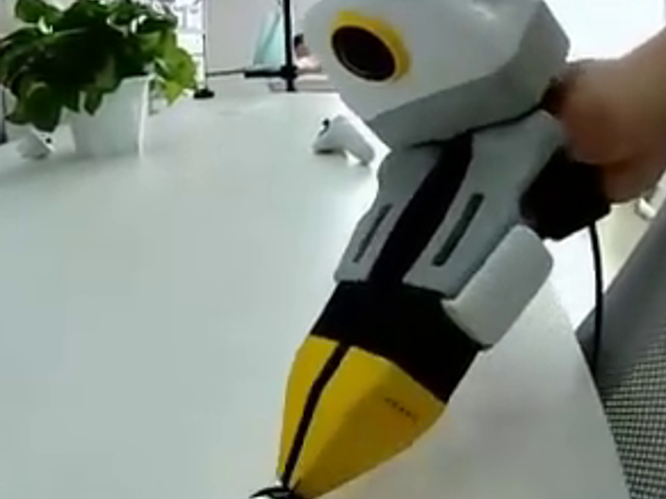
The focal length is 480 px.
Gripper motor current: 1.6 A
<question>Depth to the white pot at 115,117, please. Roughly is fine.</question>
<answer>about 28 in</answer>
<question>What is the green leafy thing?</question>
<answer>It is a potted plant.</answer>
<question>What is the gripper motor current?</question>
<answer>The gripper motor current is 1.6 A.</answer>
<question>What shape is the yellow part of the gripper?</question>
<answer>A tapered cone</answer>
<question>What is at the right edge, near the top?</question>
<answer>A person's hand</answer>
